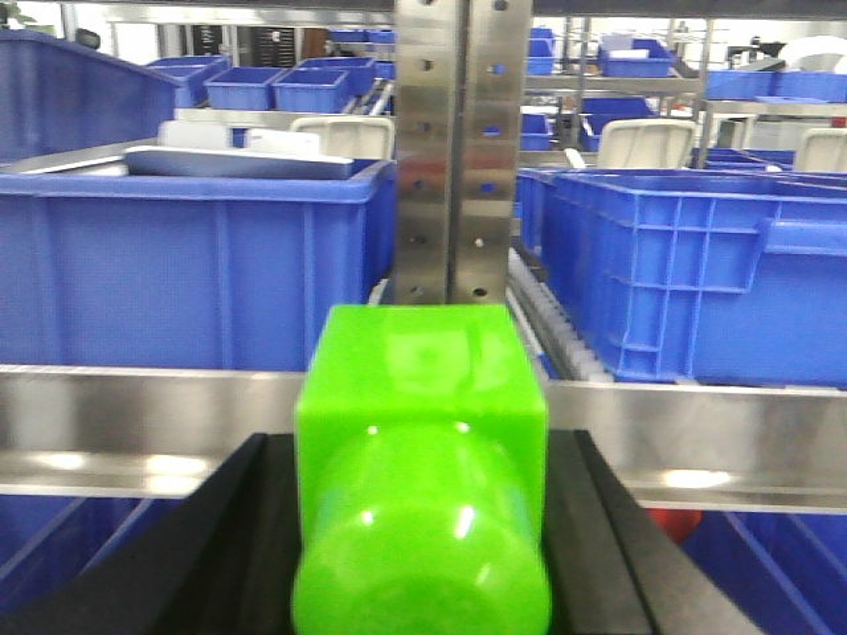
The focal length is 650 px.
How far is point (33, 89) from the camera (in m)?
0.813
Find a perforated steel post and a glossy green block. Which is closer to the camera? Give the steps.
Perforated steel post: at (450, 151), depth ≈ 57.2 cm
Glossy green block: at (421, 463), depth ≈ 7.9 cm
Depths: 7.9 < 57.2
Answer: glossy green block
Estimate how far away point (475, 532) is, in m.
0.073
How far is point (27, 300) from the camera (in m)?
0.512
